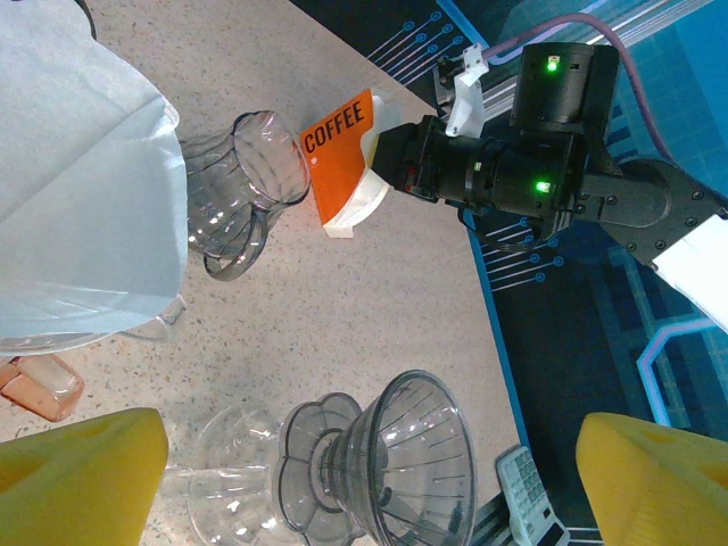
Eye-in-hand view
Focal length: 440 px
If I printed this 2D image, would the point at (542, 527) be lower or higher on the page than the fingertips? lower
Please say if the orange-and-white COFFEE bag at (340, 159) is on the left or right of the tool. left
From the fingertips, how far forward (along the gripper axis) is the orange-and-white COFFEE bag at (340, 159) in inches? 16.5 in
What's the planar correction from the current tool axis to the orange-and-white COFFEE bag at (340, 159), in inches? left by 1.4 in; down by 1.5 in
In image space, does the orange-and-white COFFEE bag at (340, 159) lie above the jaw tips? yes
